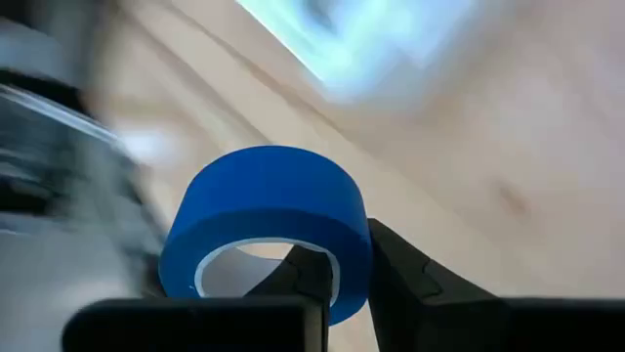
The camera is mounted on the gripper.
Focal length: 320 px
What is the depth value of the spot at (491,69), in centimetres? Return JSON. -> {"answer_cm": 17.9}
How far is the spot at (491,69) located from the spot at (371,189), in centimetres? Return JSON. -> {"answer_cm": 10.2}
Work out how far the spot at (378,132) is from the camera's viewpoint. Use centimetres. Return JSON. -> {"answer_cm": 22.1}
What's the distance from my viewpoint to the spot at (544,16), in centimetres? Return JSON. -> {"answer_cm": 16.4}
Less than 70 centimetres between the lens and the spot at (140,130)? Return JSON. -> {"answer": true}
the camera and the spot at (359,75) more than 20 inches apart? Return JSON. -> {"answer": false}
